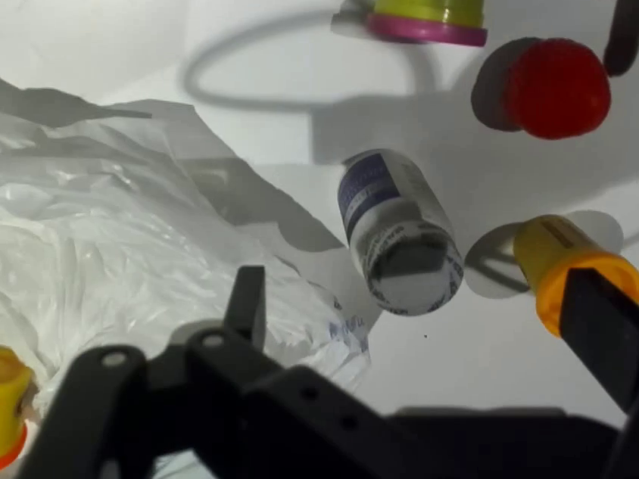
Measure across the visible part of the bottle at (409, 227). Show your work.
True size ≈ 4.4 cm
Edge pixels: (349, 248), (445, 216)
Size in pixels = √((445 − 349)² + (248 − 216)²) = 101 px
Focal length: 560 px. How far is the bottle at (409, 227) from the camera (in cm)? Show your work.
Depth = focal length × true size ÷ size in pixels = 560 × 4.4 ÷ 101 = 24.4 cm
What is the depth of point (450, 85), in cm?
27.4
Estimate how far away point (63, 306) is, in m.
0.317
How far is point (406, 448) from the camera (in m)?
0.076
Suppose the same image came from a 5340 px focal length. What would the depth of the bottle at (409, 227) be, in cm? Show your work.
Depth = focal length × true size ÷ size in pixels = 5340 × 4.4 ÷ 101 = 232.6 cm
